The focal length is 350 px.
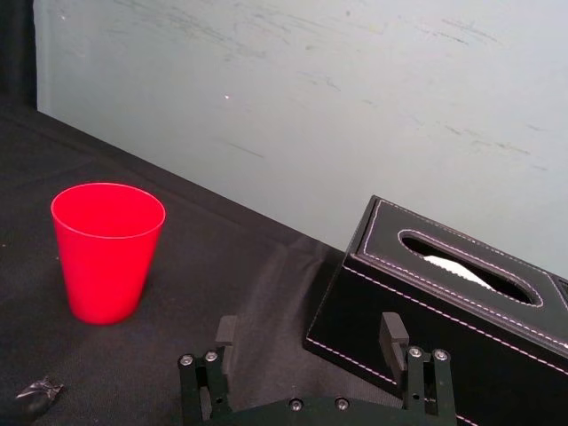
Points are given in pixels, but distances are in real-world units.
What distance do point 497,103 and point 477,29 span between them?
118 millimetres

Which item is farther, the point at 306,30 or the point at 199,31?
the point at 199,31

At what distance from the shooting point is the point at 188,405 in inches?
5.35

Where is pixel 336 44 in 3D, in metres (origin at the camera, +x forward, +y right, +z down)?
(0.596, 0.085, -0.298)

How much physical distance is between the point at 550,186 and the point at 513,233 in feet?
0.322

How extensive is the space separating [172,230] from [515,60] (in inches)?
22.02

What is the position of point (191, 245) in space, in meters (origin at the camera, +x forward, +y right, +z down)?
(0.341, -0.094, 0.026)

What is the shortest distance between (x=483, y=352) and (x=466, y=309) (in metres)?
0.036

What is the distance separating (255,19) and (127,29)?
27.7 cm

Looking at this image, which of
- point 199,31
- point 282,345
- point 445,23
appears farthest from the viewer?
point 199,31

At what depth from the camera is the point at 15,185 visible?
0.332 metres

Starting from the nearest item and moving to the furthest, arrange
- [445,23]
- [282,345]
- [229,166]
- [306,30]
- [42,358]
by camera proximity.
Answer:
1. [42,358]
2. [282,345]
3. [445,23]
4. [306,30]
5. [229,166]

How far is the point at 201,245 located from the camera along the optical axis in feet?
1.133

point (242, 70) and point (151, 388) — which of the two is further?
point (242, 70)

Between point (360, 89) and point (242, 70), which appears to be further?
point (242, 70)

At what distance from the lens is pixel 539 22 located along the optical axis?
1.661 feet

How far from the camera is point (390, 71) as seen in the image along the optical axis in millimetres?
587

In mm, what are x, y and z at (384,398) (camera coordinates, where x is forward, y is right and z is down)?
(259, 73, 135)

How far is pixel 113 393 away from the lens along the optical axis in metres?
0.203

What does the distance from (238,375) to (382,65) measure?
54.3cm

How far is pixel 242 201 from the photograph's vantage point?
77.1 centimetres

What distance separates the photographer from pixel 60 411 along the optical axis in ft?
0.613

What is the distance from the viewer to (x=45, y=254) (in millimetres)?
275
